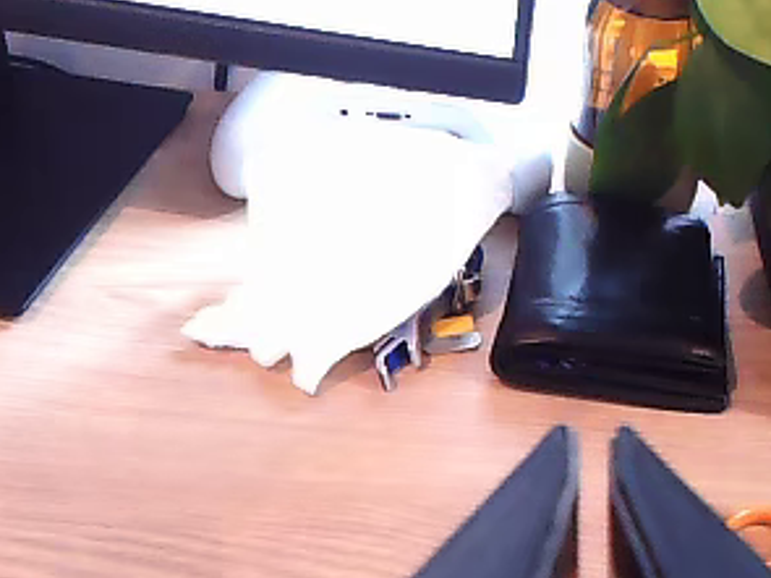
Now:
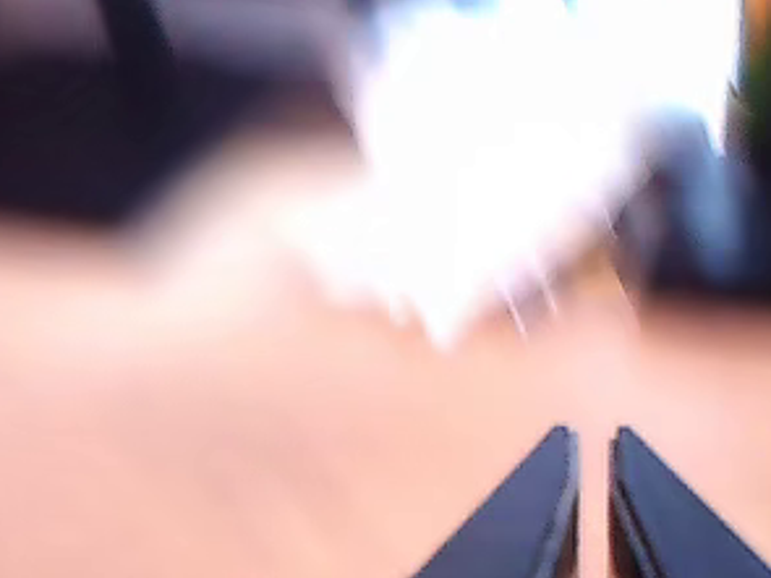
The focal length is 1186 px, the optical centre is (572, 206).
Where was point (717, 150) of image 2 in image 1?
[562, 192]
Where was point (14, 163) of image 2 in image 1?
out of view
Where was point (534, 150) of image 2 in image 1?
[402, 208]
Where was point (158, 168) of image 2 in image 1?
[14, 209]
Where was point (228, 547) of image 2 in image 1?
out of view
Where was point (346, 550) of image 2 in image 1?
out of view
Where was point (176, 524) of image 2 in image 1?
out of view
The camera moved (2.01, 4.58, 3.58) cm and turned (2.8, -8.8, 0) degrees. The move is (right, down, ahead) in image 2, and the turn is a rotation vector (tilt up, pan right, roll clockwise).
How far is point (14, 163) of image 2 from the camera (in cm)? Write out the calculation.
Match in image 1: out of view, so can't triangulate
Estimated depth ≈ 54.1 cm
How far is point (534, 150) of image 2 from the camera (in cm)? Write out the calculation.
Match in image 1: (402, 208)
Lens distortion: small
Corrected for the turn = (402, 208) rotated by (-2.8, 8.8, 0) degrees = (585, 266)
Disparity in y = 266 − 150 = 116 px
Pixels from centre = 266 − 206 = 60 px
Depth = (focal length × move down − pixels from centre × move ahead) / disparity = (1186 × 4.58 − 60 × 3.58) / 116 = (5431.88 − 214.8) / 116 = 5217.08 / 116 = 45.0 cm
